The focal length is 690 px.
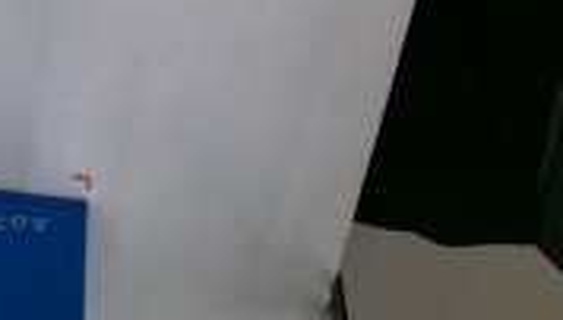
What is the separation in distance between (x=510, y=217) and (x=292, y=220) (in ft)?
0.481

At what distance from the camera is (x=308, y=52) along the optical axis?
1.115 feet

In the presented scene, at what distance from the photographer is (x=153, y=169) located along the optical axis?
0.346 metres

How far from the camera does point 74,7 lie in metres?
0.301

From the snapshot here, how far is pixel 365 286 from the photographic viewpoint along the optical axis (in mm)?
1222

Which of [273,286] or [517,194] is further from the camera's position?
[517,194]

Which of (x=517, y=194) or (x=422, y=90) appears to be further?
(x=517, y=194)

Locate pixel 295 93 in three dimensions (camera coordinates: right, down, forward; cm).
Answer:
(0.6, -3.3, 34.8)

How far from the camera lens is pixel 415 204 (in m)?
0.437

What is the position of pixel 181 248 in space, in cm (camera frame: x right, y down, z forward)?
(-5.4, 4.7, 37.1)

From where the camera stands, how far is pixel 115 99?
32.5 cm

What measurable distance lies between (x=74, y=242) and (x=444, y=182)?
0.223 meters

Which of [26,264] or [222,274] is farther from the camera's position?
[222,274]

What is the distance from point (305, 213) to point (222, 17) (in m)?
0.118

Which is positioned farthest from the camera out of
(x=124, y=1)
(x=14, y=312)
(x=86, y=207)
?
(x=86, y=207)

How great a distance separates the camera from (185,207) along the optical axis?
14.17 inches

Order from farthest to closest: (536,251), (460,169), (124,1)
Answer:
(536,251) > (460,169) > (124,1)

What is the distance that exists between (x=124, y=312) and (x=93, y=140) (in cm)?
10.5

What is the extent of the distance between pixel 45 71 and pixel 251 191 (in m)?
0.124

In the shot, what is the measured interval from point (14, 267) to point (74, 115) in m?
0.082

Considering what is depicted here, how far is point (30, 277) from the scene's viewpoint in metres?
0.274

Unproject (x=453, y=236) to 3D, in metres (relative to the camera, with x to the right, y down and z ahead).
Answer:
(0.105, 0.046, 0.468)

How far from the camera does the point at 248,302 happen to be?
0.396 meters
